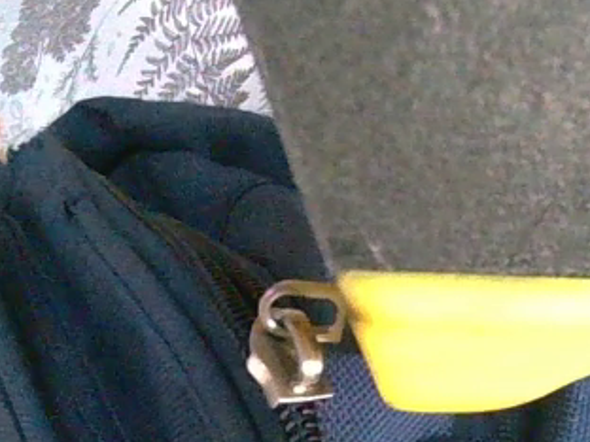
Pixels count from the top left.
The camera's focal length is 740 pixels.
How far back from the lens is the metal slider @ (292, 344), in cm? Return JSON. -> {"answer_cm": 9.4}
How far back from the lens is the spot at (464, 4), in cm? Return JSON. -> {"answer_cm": 4.3}
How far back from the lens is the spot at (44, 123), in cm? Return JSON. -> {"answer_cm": 42.8}
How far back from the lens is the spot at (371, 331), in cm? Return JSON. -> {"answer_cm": 6.4}
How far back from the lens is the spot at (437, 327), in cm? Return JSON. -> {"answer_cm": 6.1}
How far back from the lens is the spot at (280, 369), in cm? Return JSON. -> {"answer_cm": 9.3}
